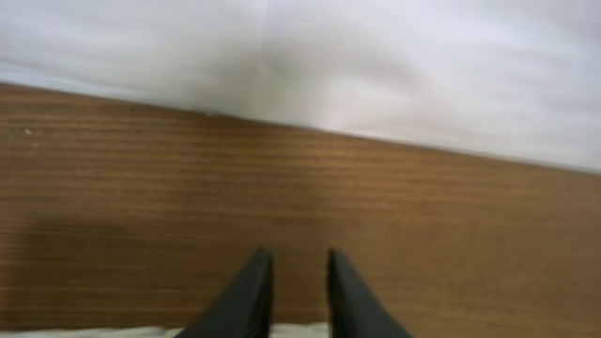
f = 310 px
I want to know how far point (473, 243) is from point (220, 95). Answer in cm. Format: JSON
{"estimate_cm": 23.4}
quick check: point (288, 279) or point (491, 227) closer to cam? Format: JSON
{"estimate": "point (288, 279)"}
What's the distance to point (464, 125) from the camera position, in cm? Format: JSON
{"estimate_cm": 26.0}
Given 10 cm, is point (220, 95) nearer the camera than that? Format: JSON
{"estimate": false}
